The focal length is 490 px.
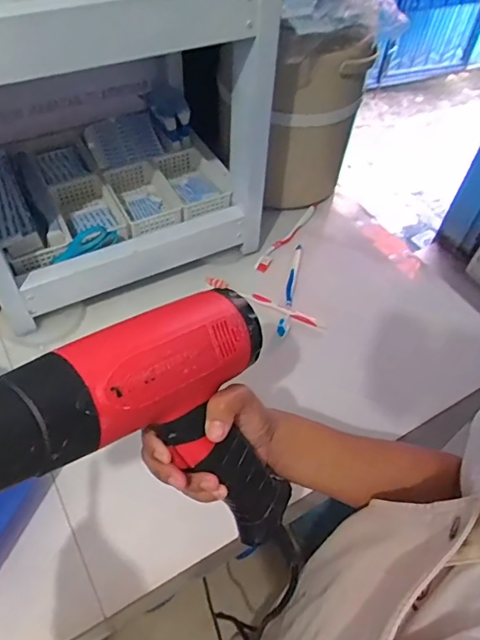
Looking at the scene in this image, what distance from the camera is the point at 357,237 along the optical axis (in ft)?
2.67

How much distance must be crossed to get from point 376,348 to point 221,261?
25.9cm

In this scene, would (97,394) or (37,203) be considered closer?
(97,394)

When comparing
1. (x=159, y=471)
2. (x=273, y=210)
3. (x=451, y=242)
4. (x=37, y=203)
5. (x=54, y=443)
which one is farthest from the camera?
(x=451, y=242)

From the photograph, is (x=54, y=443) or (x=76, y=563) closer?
(x=54, y=443)

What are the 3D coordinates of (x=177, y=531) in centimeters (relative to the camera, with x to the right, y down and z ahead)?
(-6.5, 21.9, 50.8)

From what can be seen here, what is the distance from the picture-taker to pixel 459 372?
2.248 ft

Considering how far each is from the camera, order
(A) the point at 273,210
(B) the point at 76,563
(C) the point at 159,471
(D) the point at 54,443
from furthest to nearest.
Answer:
1. (A) the point at 273,210
2. (B) the point at 76,563
3. (C) the point at 159,471
4. (D) the point at 54,443

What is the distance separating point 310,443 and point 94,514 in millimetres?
243

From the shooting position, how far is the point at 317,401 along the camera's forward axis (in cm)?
62.0

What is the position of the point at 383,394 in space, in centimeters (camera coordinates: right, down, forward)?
(19.2, 9.9, 65.3)

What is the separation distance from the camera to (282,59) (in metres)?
0.60

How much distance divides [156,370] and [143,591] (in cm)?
28.8

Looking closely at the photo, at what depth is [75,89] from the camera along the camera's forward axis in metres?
0.79

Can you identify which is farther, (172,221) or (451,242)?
(451,242)

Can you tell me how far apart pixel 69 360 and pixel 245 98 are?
40.6 centimetres

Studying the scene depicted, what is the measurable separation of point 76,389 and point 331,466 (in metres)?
0.24

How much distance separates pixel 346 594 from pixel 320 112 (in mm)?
621

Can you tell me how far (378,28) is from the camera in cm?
68.0

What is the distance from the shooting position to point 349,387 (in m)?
0.65

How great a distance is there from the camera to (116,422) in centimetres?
29.2

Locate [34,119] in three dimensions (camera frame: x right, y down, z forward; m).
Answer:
(-0.321, -0.314, 0.766)

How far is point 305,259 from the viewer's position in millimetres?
763
